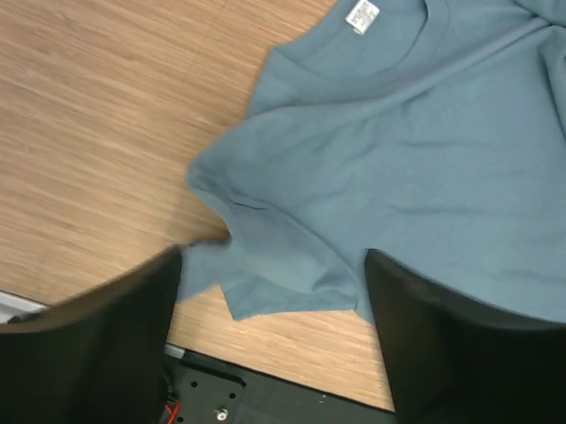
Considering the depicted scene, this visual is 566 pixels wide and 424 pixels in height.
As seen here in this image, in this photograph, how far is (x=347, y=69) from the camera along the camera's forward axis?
329 mm

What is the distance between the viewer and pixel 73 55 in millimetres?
303

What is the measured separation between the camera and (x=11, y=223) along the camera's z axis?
0.315m

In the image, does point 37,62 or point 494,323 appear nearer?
point 494,323

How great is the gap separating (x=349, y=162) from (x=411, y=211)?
0.081 metres

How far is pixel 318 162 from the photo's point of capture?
33.7cm

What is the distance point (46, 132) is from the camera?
1.013 ft

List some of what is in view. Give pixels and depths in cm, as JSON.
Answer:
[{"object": "grey-blue t-shirt", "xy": [399, 159], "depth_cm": 34.4}]

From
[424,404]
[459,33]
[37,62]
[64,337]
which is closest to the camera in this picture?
[64,337]

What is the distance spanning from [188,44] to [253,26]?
0.201 ft

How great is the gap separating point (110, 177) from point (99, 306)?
0.875 ft

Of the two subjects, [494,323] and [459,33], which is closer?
[494,323]

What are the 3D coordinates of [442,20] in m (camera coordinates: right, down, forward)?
(0.153, -0.187, 0.332)

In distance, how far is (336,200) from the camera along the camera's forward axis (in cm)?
34.3

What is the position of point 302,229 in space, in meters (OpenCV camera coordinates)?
(0.019, 0.015, 0.343)

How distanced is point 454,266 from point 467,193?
0.078 metres

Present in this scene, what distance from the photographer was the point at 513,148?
1.160 feet

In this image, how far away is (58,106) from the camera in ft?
1.008
